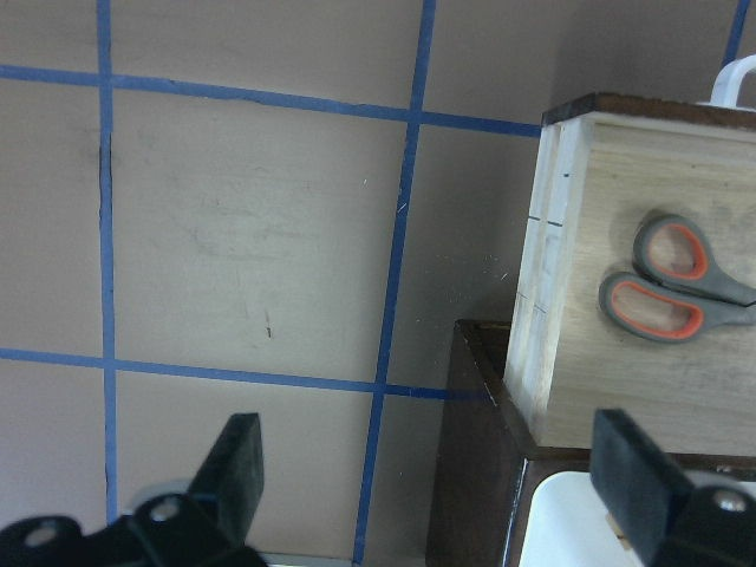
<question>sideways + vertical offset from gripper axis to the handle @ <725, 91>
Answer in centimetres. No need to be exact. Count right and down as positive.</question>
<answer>(+17, -11)</answer>
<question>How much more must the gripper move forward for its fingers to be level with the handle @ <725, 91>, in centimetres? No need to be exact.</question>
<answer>17</answer>
